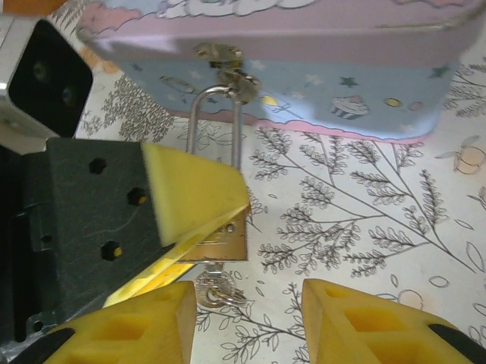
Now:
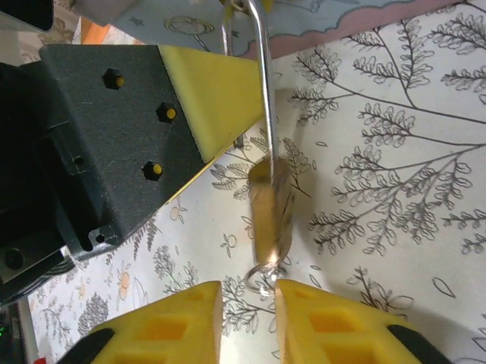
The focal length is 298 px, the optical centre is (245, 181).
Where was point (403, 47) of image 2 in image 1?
[331, 147]
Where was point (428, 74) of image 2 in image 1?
[344, 169]
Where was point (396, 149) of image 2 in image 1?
[321, 210]
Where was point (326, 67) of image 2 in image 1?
[281, 142]
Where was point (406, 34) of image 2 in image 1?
[334, 139]
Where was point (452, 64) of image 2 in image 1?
[356, 167]
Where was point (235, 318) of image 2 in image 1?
hidden
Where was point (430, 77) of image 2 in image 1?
[344, 171]
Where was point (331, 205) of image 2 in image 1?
[276, 239]
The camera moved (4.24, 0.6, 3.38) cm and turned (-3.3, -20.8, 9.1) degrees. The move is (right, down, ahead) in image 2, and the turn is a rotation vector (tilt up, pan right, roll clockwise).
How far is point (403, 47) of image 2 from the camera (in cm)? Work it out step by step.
Match in image 1: (331, 147)
Lens distortion: small
With the camera's turn undone = (331, 147) rotated by (3.3, 20.8, -9.1) degrees = (460, 95)
Shift in x = 460 - 403 = 57 px
Pixels from centre = 460 - 245 = 215 px
Depth = (focal length · move right - pixels from centre · move ahead) / shift = (298 · 4.24 - 215 · 3.38) / 57 = (1263.52 - 726.7) / 57 = 536.82 / 57 = 9.4 cm
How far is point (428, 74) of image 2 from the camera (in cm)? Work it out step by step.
Match in image 1: (344, 169)
Lens distortion: small
With the camera's turn undone = (344, 169) rotated by (3.3, 20.8, -9.1) degrees = (483, 118)
Shift in x = 483 - 428 = 55 px
Pixels from centre = 483 - 245 = 238 px
Depth = (focal length · move right - pixels from centre · move ahead) / shift = (298 · 4.24 - 238 · 3.38) / 55 = (1263.52 - 804.44) / 55 = 459.08 / 55 = 8.3 cm
